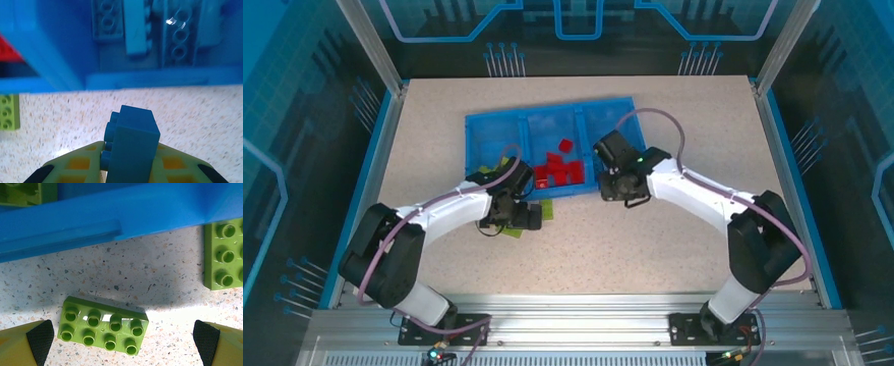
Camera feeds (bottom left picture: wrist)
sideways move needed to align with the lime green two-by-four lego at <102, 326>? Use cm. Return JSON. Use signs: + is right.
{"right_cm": -1.6}
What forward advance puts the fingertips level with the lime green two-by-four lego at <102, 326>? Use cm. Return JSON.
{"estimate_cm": 1.3}
